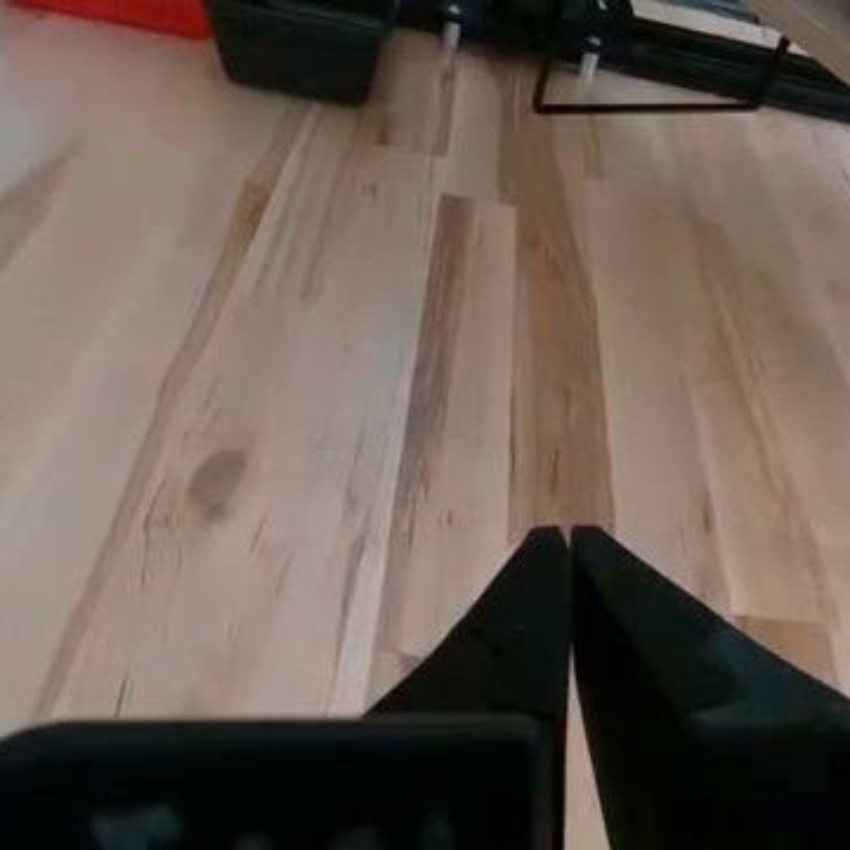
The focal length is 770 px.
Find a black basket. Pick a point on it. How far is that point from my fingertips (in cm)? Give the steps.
Where the fingertips would meet: at (576, 560), depth ≈ 10.9 cm
Black basket: at (301, 48), depth ≈ 45.4 cm
Forward = object depth - fingertip depth = 45.4 - 10.9 = 34.5 cm
Right of the fingertips ≈ -13.0 cm
Down from the fingertips ≈ -24.5 cm
Straight-line distance = √(forward² + right² + down²) = √(34.5² + (-13.0)² + (-24.5)²) = 44.3 cm
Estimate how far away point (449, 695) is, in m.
0.061
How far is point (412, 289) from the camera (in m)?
0.380
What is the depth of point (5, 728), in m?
0.215
